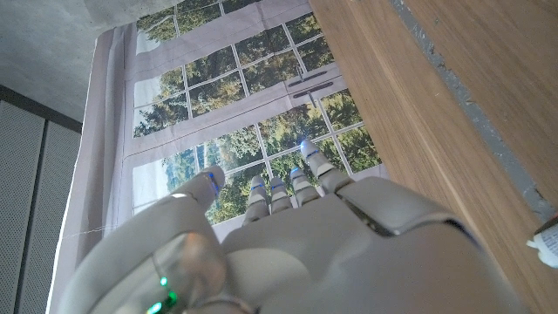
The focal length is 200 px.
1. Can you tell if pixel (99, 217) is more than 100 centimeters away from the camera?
nope
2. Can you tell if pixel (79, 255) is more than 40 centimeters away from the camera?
yep
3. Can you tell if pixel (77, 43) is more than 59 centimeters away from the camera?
yep
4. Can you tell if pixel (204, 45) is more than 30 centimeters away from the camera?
yep
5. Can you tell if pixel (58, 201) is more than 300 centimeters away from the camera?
nope
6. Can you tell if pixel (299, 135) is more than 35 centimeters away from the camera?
yep
